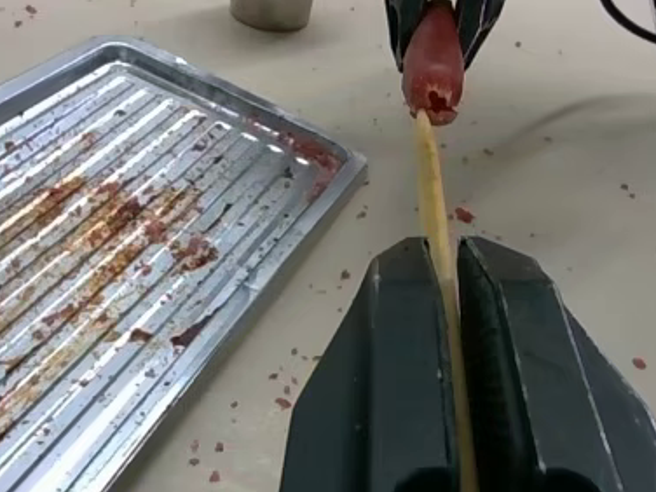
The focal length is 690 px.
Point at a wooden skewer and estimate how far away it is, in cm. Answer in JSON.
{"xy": [435, 208], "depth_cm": 12.9}
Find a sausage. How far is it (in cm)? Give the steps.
Location: (431, 67)
Edges: (403, 61), (463, 61)
Size in the image = 463 - 403 = 60 px
Real size: about 1.6 cm
Distance = focal length * real size / size in the image = 690 * 1.6 / 60 = 18.4 cm
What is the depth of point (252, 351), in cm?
21.1
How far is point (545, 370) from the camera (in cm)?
6.7
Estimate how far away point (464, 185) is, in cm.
30.0
